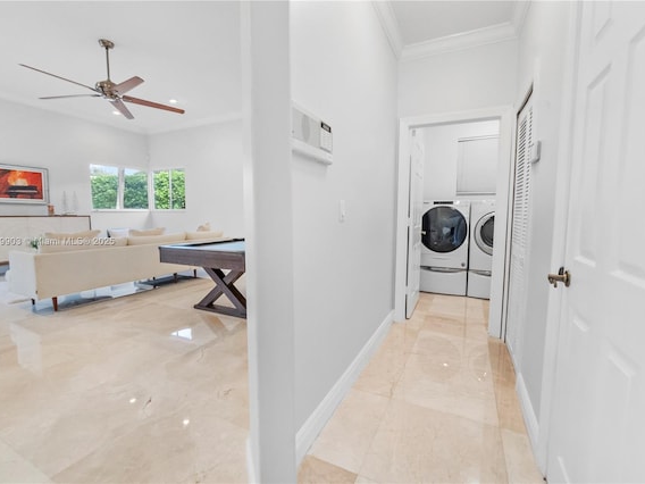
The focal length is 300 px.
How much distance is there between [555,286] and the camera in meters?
1.17

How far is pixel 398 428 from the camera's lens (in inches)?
61.9

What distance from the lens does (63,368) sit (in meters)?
2.19

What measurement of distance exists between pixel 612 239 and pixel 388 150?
2089mm

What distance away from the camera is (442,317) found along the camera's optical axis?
3201 mm

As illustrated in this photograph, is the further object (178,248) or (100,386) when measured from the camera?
(178,248)

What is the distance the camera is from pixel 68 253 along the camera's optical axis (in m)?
3.31

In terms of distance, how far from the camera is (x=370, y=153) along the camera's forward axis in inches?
87.4

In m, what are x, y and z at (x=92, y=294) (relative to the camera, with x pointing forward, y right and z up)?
(4.10, -3.03, -0.70)

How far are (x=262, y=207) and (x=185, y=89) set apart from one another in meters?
4.78

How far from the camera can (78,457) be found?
1429 mm

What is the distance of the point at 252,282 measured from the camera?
1.04m

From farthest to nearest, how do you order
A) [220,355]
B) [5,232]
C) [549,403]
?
1. [5,232]
2. [220,355]
3. [549,403]

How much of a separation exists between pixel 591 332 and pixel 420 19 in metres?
2.55

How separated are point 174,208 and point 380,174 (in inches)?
238

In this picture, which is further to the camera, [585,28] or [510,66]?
[510,66]

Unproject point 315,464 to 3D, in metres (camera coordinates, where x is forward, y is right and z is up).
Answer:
(1.37, -0.03, -1.01)

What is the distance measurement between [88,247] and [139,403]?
2.49 meters

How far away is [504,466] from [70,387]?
249cm

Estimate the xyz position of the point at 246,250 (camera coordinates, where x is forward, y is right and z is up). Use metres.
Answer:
(1.05, -0.26, -0.03)

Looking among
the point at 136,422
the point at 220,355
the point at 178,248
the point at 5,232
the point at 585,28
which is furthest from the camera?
the point at 5,232

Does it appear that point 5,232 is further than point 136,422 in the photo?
Yes

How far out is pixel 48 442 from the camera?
4.97 ft
